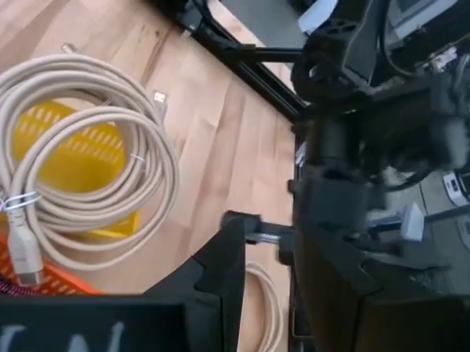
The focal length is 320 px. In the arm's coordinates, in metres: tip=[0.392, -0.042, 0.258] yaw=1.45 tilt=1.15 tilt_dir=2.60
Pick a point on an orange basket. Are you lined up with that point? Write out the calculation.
Orange basket: pixel (62, 284)
Spot straight below the gripper: (47, 338)
Offset right in the image ≈ -0.014 m (measured in the arm's xy plane; from this camera angle, the point appears right of the landing spot)
Offset up in the image ≈ 0.030 m
Image right, in the arm's axes = (cos(yaw), sin(yaw)) = (cos(1.45), sin(1.45)) = (0.121, 0.993)
Image up, in the arm's axes = (-sin(yaw), cos(yaw)) = (-0.993, 0.121)
Move = offset right · image right + offset up · image up = -0.014 · (0.121, 0.993) + 0.030 · (-0.993, 0.121) = (-0.031, -0.010) m
New position = tip + move = (0.392, -0.042) + (-0.031, -0.010) = (0.361, -0.052) m
Distance to move = √((-0.031)² + (-0.010)²) = 0.033 m
Lined up (within 0.02 m)? 0.033 ≥ 0.02, so no
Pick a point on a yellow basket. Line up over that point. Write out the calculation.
Yellow basket: pixel (84, 164)
Spot straight below the gripper: (47, 338)
Offset right in the image ≈ -0.022 m (measured in the arm's xy plane; from this camera angle, the point appears right of the landing spot)
Offset up in the image ≈ 0.166 m
Image right, in the arm's axes = (cos(yaw), sin(yaw)) = (cos(1.45), sin(1.45)) = (0.121, 0.993)
Image up, in the arm's axes = (-sin(yaw), cos(yaw)) = (-0.993, 0.121)
Move = offset right · image right + offset up · image up = -0.022 · (0.121, 0.993) + 0.166 · (-0.993, 0.121) = (-0.168, -0.002) m
New position = tip + move = (0.392, -0.042) + (-0.168, -0.002) = (0.224, -0.044) m
Distance to move = √((-0.168)² + (-0.002)²) = 0.168 m
Lined up before the move (within 0.02 m)? 0.168 ≥ 0.02, so no
